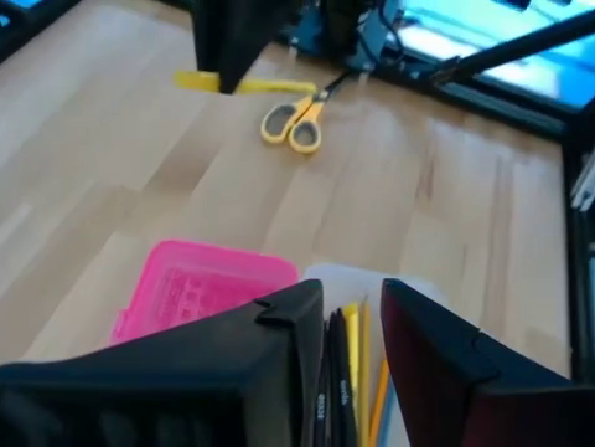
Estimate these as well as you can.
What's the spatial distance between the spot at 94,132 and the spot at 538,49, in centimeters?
53.4 cm
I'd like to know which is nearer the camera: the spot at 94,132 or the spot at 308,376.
The spot at 308,376
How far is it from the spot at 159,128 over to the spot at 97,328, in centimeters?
24.0 cm
